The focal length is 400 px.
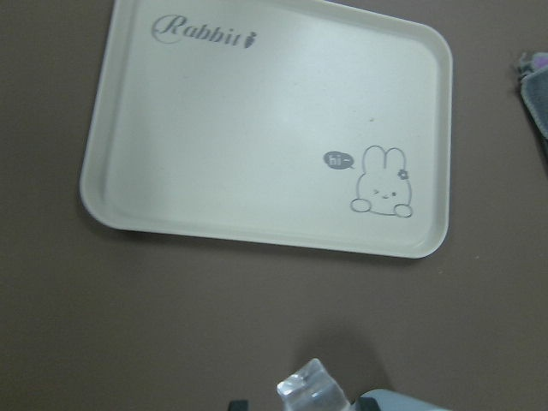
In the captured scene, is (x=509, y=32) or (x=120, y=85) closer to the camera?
(x=120, y=85)

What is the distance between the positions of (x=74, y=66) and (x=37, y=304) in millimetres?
182

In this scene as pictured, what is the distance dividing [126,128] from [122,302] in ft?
0.44

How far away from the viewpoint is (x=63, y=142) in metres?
0.30

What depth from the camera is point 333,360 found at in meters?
0.33

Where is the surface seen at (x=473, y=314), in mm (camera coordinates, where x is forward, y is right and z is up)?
(363, 181, -97)

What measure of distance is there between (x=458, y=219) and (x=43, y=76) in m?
0.37

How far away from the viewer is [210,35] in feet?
1.12

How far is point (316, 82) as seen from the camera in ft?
1.17

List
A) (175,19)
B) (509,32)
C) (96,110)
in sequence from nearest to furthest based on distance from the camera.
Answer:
1. (96,110)
2. (175,19)
3. (509,32)

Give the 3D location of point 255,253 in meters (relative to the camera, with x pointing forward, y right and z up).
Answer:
(0.323, -0.015, -0.037)

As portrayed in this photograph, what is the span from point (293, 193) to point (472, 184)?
0.18 metres

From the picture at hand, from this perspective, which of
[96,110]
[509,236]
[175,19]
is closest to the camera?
[96,110]

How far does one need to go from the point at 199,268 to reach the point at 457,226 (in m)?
0.24

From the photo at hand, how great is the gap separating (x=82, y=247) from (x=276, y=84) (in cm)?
20.6

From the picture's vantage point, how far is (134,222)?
30.3cm

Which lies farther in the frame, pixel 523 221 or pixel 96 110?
pixel 523 221

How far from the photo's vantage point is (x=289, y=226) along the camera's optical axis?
1.088 feet

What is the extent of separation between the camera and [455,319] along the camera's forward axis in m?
0.36

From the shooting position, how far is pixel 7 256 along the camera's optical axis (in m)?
0.28

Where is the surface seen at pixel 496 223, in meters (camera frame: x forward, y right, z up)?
(0.383, 0.213, -0.016)

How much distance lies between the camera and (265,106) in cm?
34.3
